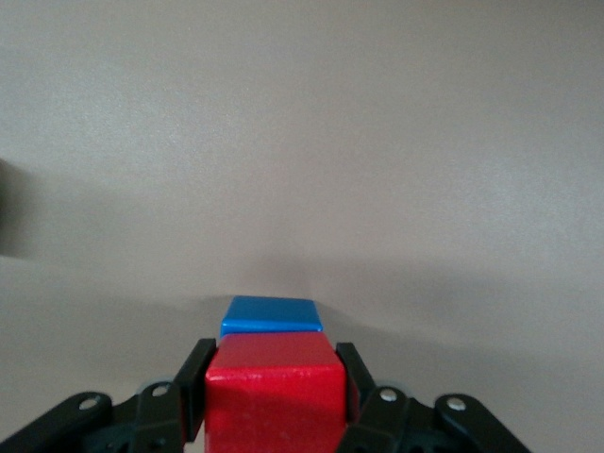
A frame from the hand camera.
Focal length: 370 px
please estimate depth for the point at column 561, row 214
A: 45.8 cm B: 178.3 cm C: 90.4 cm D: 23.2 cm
D
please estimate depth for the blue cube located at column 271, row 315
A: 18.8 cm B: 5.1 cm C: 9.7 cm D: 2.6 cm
A
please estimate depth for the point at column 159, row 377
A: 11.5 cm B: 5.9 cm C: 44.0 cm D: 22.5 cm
D
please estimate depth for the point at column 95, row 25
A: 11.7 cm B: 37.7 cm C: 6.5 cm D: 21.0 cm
D
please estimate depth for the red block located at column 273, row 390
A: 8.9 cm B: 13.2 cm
B
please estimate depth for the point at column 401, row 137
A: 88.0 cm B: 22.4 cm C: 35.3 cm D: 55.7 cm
B
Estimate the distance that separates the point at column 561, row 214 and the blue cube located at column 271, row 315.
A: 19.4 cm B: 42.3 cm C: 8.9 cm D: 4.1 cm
A
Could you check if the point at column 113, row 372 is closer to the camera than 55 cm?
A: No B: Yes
B
